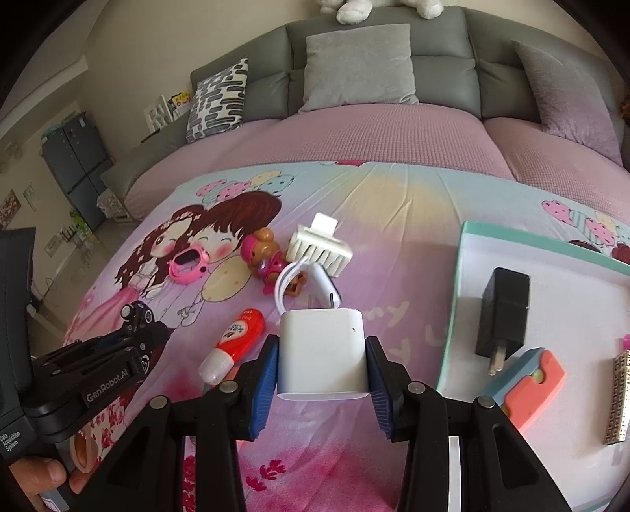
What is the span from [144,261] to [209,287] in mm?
187

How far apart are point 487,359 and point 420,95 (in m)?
0.842

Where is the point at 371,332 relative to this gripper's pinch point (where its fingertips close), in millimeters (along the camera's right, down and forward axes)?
(39, 5, 50)

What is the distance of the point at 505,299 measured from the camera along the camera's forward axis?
0.120m

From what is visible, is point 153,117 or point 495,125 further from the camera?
point 153,117

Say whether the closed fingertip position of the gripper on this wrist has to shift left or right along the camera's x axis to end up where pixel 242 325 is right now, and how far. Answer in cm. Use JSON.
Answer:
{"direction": "left", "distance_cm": 6.1}

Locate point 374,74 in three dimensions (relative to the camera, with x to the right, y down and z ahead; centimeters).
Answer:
(17.3, -64.0, 54.7)

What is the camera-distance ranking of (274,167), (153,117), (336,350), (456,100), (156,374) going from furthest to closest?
(153,117)
(456,100)
(274,167)
(156,374)
(336,350)

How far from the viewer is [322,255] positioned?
0.201m

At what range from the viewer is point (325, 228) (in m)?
0.225

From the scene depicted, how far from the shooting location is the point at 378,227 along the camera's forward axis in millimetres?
245

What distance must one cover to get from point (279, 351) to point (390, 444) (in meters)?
0.098

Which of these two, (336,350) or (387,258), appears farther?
(387,258)

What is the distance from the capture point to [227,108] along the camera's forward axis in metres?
0.821

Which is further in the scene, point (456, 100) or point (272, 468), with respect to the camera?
point (456, 100)

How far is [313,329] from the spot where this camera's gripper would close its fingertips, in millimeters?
23

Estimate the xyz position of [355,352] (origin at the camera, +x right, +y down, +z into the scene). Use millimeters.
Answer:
(16, 33, 105)

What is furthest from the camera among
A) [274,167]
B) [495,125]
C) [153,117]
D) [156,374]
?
[153,117]

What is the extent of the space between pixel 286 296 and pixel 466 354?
159 millimetres

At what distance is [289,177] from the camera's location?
36.4 cm

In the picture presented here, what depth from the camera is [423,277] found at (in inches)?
7.69

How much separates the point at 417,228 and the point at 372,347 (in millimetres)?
169

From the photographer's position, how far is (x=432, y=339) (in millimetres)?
161

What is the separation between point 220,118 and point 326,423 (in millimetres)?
1150

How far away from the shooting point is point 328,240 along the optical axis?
0.691 ft

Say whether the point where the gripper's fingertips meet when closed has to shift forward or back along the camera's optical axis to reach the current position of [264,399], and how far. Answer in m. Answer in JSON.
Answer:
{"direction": "back", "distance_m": 0.049}

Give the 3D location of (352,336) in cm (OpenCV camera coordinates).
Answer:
(1.5, 2.7, 10.9)
